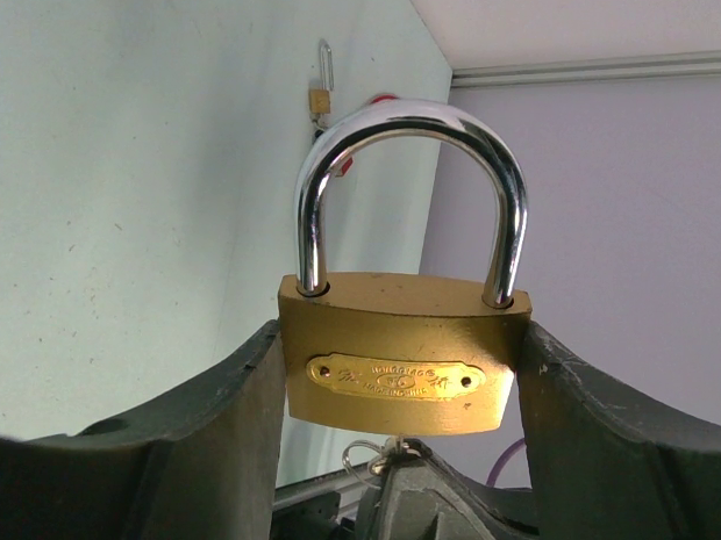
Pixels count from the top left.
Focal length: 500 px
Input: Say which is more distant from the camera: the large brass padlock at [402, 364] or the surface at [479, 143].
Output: the large brass padlock at [402, 364]
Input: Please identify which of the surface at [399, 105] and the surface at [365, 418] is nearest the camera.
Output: the surface at [399, 105]
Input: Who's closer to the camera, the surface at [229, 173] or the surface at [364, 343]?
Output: the surface at [364, 343]
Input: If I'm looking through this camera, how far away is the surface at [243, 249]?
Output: 51.5 cm
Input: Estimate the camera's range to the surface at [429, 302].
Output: 13.2 cm
